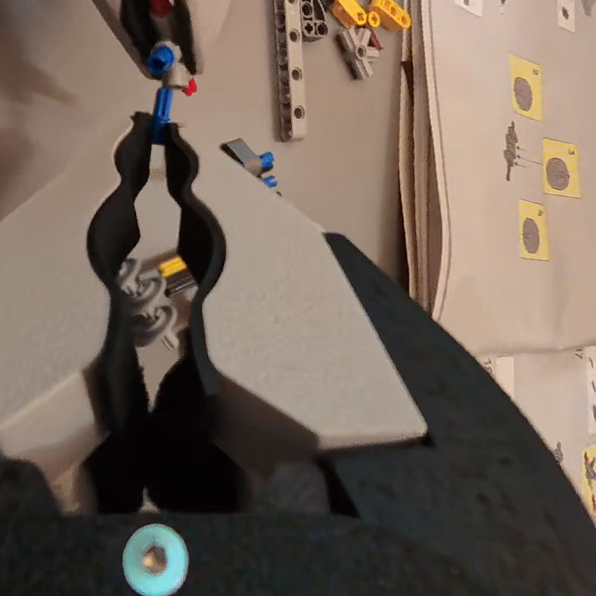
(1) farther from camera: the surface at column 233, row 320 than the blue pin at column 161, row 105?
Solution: No
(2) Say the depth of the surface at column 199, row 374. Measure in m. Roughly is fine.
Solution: 0.07
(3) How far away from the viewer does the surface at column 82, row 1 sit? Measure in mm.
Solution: 159
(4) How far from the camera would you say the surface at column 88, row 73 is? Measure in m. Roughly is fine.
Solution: 0.16
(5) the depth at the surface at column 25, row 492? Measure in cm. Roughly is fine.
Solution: 6
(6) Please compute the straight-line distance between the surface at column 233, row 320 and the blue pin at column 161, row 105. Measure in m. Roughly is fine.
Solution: 0.08
